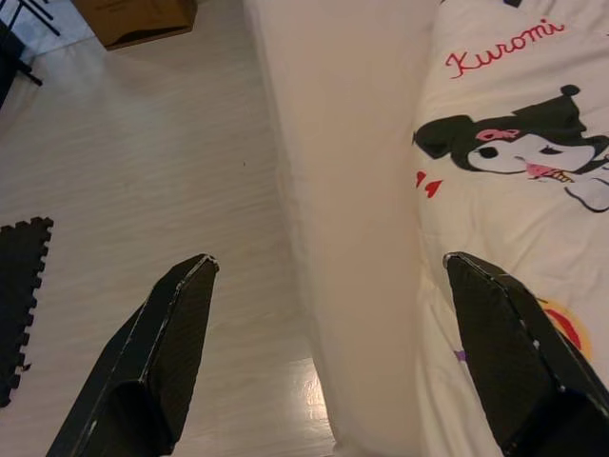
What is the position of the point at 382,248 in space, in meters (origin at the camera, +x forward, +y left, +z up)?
(0.512, -0.091, -0.025)

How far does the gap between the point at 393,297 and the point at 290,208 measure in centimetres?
21.9

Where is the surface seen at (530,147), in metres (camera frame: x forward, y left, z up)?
(0.407, -0.231, 0.088)

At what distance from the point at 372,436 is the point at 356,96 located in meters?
0.492

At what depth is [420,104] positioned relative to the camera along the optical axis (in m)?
0.536

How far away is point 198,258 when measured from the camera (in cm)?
10.1

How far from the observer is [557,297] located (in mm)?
286

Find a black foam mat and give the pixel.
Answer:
[24,286]

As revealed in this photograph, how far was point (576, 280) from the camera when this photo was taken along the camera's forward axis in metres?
0.285

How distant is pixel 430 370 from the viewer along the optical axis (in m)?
0.395

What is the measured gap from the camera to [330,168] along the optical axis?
58.9cm

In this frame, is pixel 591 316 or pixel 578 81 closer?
pixel 591 316

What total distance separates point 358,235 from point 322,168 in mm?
129

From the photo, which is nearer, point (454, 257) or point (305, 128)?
point (454, 257)

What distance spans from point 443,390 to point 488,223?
6.53 inches

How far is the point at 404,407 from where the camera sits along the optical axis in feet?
1.384

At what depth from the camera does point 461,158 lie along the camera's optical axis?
0.422m

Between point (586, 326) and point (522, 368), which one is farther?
point (586, 326)
